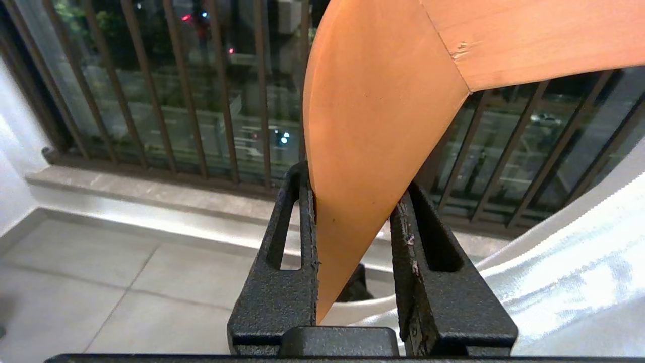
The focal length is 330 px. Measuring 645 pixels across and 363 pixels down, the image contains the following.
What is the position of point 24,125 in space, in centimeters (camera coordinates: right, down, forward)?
(-114.3, -21.3, 123.8)

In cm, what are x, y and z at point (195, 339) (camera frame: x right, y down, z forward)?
(-45.2, 54.5, 113.4)

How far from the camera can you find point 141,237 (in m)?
1.425

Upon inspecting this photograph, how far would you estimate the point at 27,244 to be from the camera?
4.532 ft

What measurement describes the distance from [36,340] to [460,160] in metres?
1.530

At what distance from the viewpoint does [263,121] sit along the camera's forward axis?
41.84 inches

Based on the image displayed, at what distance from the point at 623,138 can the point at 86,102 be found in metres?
1.671

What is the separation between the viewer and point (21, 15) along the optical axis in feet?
3.324

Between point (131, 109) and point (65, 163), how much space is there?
46.8 centimetres

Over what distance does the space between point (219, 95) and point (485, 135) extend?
0.823 m

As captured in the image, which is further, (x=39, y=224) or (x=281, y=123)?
(x=39, y=224)

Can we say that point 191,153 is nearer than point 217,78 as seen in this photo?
No

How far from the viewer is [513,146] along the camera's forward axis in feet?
3.138

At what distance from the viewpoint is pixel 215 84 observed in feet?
3.340

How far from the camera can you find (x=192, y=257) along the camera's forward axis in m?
1.364

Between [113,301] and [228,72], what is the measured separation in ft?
3.129

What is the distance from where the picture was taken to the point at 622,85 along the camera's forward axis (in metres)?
0.821

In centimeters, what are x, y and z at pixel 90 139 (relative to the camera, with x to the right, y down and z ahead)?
(-93.2, -16.9, 129.2)

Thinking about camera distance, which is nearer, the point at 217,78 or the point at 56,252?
the point at 217,78

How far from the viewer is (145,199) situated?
4.118 ft

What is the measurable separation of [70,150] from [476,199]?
161.1 centimetres
